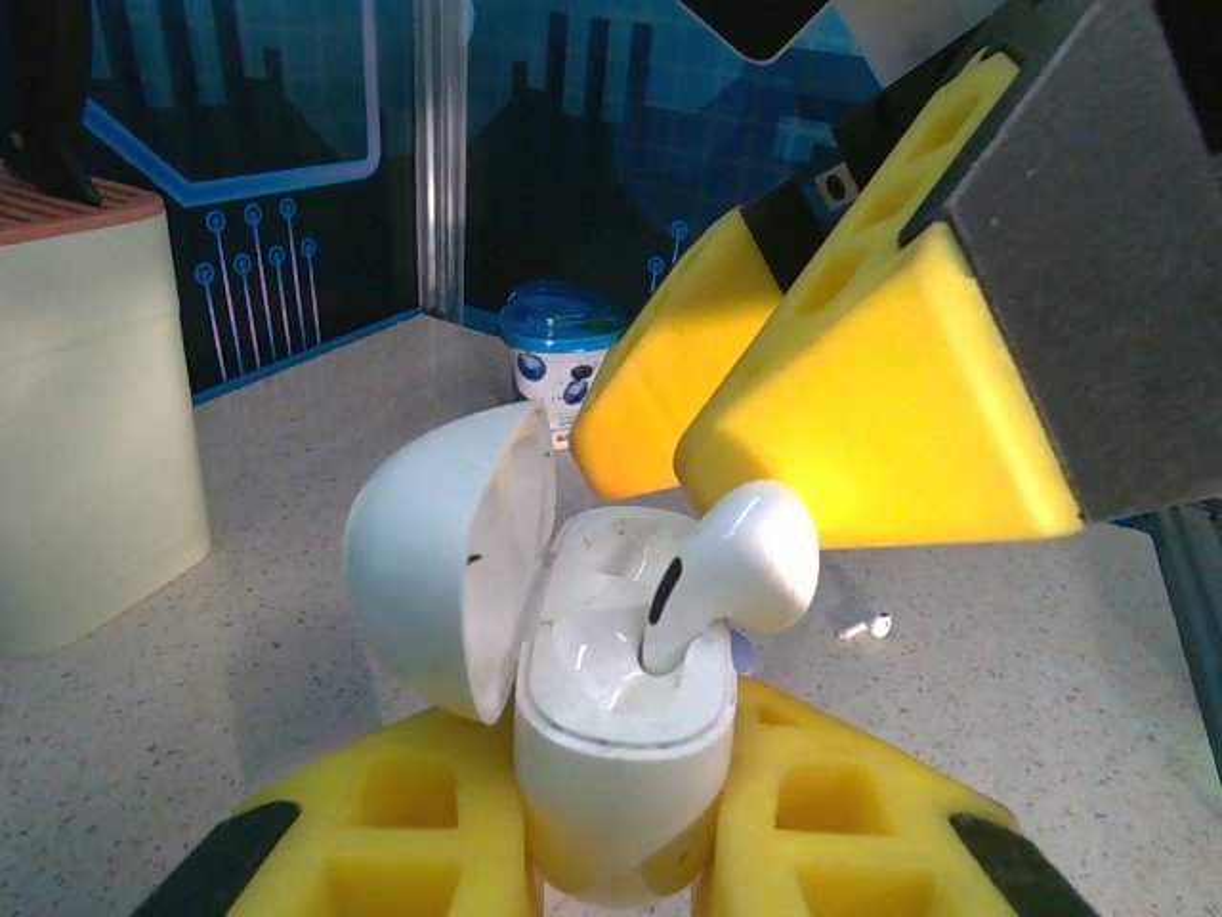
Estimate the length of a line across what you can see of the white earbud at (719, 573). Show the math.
True span: about 1.6 cm
Opposite edges: (656, 597), (815, 538)
Apparent span = sqrt((815 - 656)^2 + (597 - 538)^2) = 170 px
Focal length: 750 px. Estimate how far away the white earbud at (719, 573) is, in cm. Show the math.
Depth = focal length * true span / apparent span = 750 * 1.6 / 170 = 7.1 cm
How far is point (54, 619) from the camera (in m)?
0.358
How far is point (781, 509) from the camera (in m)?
0.070
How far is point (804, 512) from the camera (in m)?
0.073
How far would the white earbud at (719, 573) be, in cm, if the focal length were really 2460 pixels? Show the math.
Depth = focal length * true span / apparent span = 2460 * 1.6 / 170 = 23.2 cm
